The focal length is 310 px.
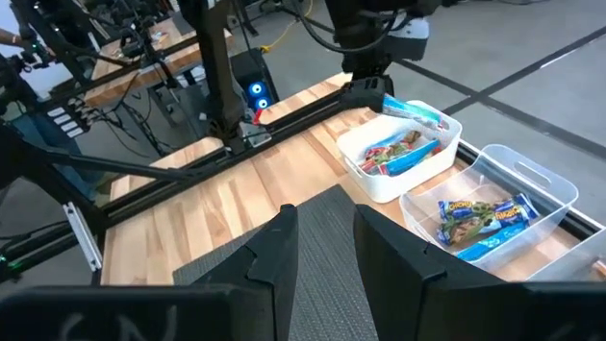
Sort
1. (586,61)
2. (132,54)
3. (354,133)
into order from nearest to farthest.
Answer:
1. (354,133)
2. (132,54)
3. (586,61)

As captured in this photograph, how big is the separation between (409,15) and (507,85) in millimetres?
2115

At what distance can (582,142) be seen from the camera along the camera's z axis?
5.180 feet

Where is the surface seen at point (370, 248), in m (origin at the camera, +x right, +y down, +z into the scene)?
(0.019, 0.022, 0.088)

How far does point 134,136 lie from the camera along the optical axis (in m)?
1.734

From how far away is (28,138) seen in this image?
0.575 m

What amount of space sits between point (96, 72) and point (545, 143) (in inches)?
94.60

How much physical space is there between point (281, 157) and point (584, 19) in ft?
9.764

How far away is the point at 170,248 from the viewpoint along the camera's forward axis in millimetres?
626

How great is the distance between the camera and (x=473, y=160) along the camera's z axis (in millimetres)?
557

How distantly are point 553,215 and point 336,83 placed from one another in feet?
2.121

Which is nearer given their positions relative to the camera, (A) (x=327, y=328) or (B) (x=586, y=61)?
(A) (x=327, y=328)

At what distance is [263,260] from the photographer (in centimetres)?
6.6

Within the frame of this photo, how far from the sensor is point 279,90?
111.77 inches

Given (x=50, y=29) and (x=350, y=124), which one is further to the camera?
(x=50, y=29)

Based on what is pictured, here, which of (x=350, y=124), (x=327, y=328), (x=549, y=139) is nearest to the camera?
(x=327, y=328)

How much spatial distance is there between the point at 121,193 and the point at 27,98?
115.1 cm

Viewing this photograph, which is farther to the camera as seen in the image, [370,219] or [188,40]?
[188,40]

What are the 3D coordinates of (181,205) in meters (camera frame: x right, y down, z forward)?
(-0.279, 0.079, 0.716)

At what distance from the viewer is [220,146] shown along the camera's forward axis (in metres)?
0.832

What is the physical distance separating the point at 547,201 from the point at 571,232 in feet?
0.170

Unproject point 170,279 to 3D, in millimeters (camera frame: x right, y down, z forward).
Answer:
(-242, 199, 570)

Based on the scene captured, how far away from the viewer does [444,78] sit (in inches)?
90.74
